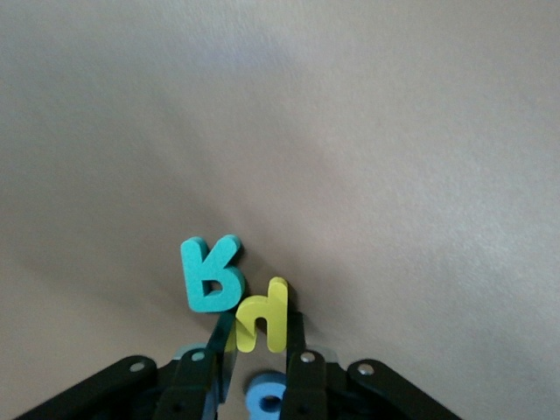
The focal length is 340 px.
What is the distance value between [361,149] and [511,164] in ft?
0.20

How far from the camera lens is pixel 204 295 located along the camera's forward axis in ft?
0.48

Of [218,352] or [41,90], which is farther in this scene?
[41,90]

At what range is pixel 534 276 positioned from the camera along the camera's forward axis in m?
0.14

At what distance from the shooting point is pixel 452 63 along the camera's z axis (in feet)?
0.43

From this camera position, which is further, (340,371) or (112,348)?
(112,348)

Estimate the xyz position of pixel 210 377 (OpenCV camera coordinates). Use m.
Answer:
(-0.022, 0.051, 0.104)

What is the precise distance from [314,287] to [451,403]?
0.282ft

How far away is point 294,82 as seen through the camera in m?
0.14

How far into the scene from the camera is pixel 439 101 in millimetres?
134

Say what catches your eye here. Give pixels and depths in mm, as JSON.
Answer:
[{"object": "teal letter", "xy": [212, 274], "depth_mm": 144}]

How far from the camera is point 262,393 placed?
15.7cm

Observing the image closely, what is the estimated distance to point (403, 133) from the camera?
138 millimetres

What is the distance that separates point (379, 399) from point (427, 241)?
7.2 cm

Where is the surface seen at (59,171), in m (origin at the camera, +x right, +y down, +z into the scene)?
(-0.102, -0.020, 0.155)

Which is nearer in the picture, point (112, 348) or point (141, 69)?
point (141, 69)

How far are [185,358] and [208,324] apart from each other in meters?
0.04

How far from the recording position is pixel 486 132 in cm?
13.5
